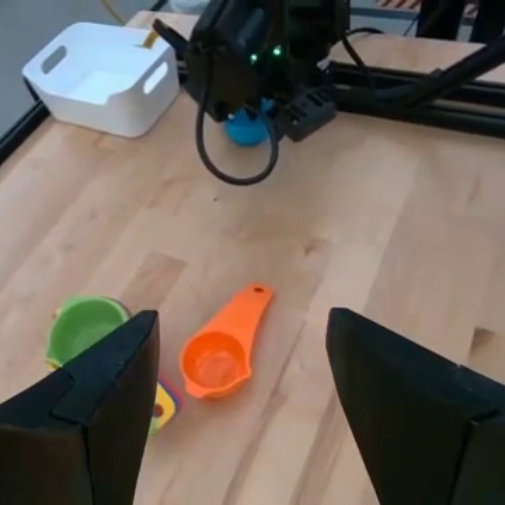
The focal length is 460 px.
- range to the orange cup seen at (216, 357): 0.424 meters
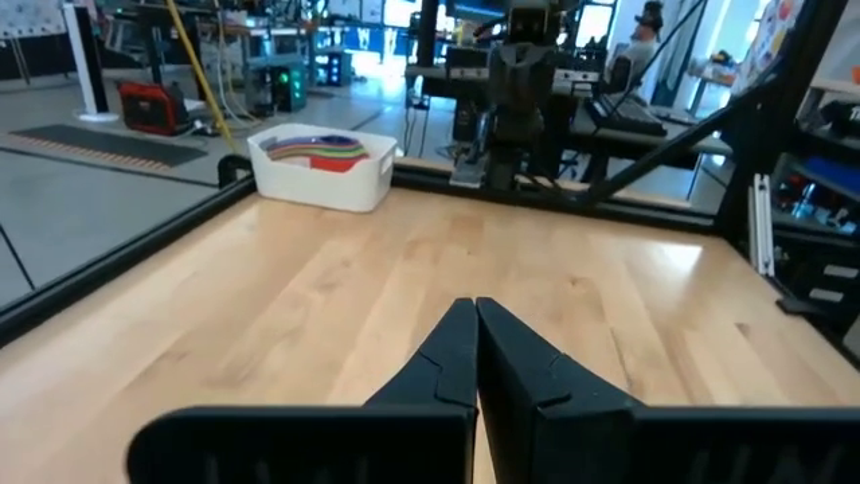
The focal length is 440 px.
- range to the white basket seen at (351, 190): 0.607 meters
